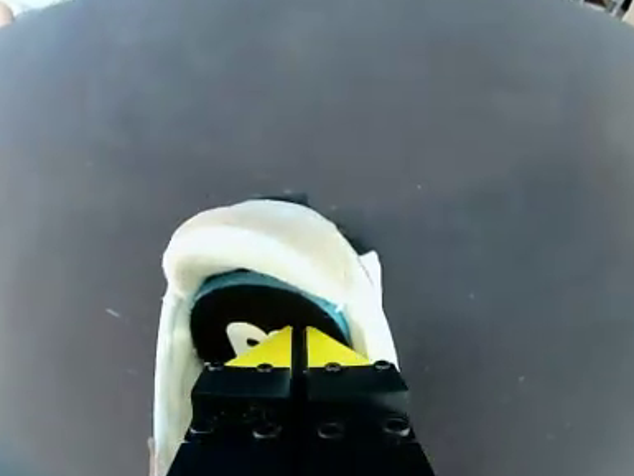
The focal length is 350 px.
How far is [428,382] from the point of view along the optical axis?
0.180 m

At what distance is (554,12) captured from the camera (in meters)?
0.232

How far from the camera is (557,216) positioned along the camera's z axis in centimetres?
19.3

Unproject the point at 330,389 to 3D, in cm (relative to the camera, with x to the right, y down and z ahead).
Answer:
(0.4, 3.7, 8.0)

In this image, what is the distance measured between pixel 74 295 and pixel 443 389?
25.2 cm

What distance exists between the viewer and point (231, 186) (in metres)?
0.215

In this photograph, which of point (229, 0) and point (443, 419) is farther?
point (229, 0)

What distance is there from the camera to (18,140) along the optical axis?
24.9 centimetres

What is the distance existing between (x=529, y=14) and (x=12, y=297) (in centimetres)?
53.5

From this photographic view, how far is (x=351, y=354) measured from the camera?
0.312 feet

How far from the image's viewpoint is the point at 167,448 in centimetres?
9.6

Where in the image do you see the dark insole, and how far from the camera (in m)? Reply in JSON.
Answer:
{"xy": [231, 317], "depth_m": 0.108}

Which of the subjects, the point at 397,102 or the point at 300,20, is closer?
the point at 397,102

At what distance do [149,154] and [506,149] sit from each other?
0.830ft

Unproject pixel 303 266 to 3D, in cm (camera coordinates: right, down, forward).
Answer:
(-0.3, 0.7, 8.4)

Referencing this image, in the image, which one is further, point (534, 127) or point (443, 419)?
point (534, 127)

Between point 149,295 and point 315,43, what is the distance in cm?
21.8

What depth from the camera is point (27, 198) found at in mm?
231
